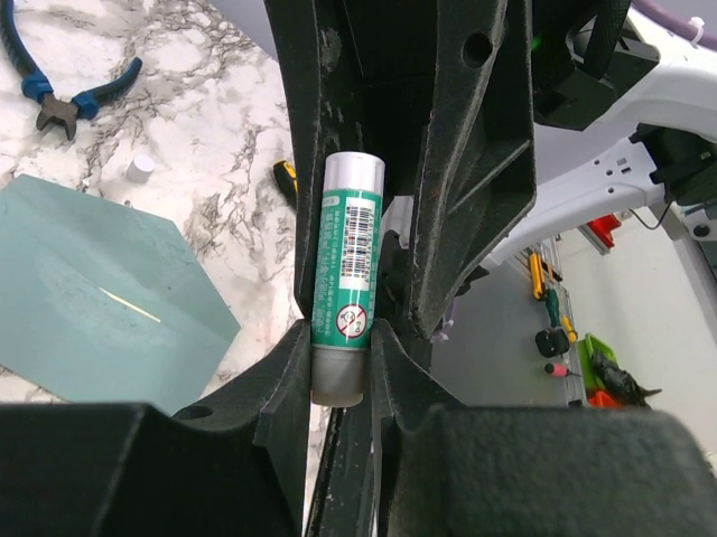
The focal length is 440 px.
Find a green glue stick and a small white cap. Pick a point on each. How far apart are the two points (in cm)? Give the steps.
Green glue stick: pixel (347, 262), depth ~ 13.3 cm
Small white cap: pixel (140, 168), depth ~ 41.4 cm
Offset in the image plane ~ 22.8 cm
Depth offset = 41.4 - 13.3 = 28.1 cm
Distance = sqrt(offset in the image plane**2 + depth offset**2) = sqrt(22.8**2 + 28.1**2) = 36.2 cm
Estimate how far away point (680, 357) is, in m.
2.200
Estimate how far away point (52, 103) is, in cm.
38.4
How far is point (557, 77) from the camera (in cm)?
22.5
